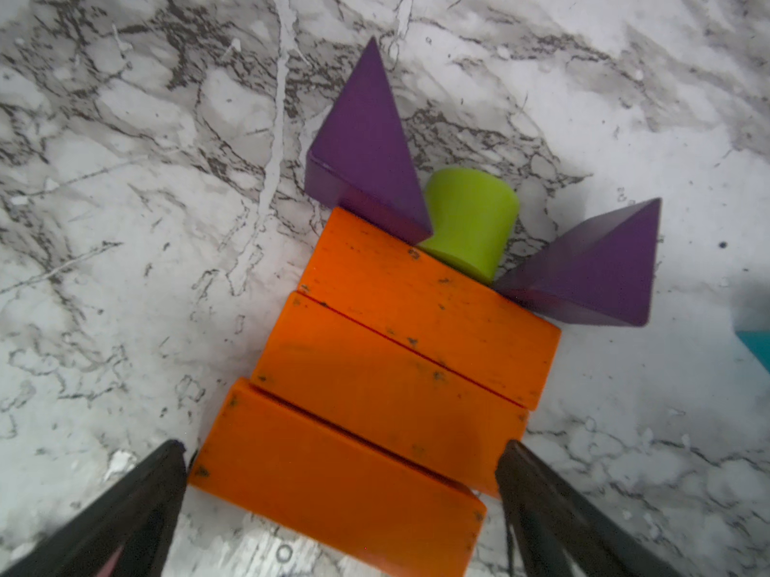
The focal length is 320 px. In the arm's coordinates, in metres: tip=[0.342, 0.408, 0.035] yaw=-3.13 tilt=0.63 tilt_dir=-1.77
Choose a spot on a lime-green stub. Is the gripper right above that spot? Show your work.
Lime-green stub: at (469, 220)
Spot straight below the gripper: (347, 463)
Offset right in the image ≈ 0.041 m
Offset up in the image ≈ 0.072 m
Image right, in the arm's axes = (cos(yaw), sin(yaw)) = (cos(-3.13), sin(-3.13)) = (-1.000, -0.012)
Image up, in the arm's axes = (-sin(yaw), cos(yaw)) = (0.012, -1.000)
Move = offset right × image right + offset up × image up = 0.041 × (-1.000, -0.012) + 0.072 × (0.012, -1.000) = (-0.040, -0.072) m
Target = tip + move = (0.342, 0.408) + (-0.040, -0.072) = (0.302, 0.336) m
Length of the move = √((-0.040)² + (-0.072)²) = 0.082 m
Lined up (within 0.02 m)? 0.082 ≥ 0.02, so no
